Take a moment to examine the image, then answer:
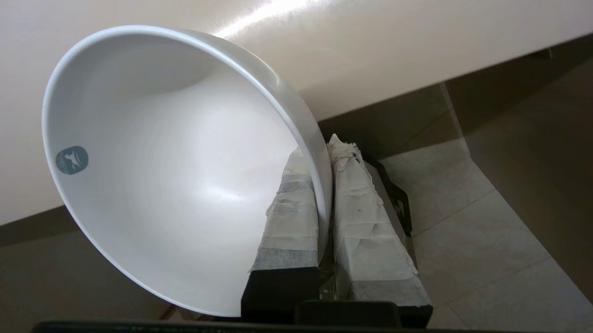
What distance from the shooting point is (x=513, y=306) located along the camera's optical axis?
1.18 meters

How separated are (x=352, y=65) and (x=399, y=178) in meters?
1.00

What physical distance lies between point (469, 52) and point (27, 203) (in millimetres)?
449

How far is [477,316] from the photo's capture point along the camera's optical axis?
1.24 meters

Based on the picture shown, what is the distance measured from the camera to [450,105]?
994mm

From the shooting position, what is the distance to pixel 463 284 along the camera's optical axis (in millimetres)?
1210

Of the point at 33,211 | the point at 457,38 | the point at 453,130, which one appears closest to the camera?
the point at 457,38

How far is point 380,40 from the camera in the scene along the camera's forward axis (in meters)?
0.19

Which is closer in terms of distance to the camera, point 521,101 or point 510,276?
point 521,101

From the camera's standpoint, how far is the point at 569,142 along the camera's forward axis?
0.31 meters

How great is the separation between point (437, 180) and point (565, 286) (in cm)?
62.4

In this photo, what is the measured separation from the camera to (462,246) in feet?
3.79

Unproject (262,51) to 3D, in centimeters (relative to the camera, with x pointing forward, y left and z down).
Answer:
(21.2, 2.5, -8.2)

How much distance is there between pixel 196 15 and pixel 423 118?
3.161 feet

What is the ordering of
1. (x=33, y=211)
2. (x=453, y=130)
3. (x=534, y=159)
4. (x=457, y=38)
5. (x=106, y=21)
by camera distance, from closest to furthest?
(x=457, y=38) → (x=106, y=21) → (x=33, y=211) → (x=534, y=159) → (x=453, y=130)

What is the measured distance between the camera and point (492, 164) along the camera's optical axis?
730 millimetres

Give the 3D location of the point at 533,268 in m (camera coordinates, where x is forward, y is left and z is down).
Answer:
(1.108, -0.886, 0.381)

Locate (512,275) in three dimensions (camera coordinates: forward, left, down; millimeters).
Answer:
(1140, -829, 420)

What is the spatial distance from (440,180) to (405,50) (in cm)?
101.9

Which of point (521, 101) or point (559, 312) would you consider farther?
point (559, 312)

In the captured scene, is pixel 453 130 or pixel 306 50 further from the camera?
pixel 453 130

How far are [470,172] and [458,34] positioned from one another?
3.356 ft

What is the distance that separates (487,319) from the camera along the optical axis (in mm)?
1234
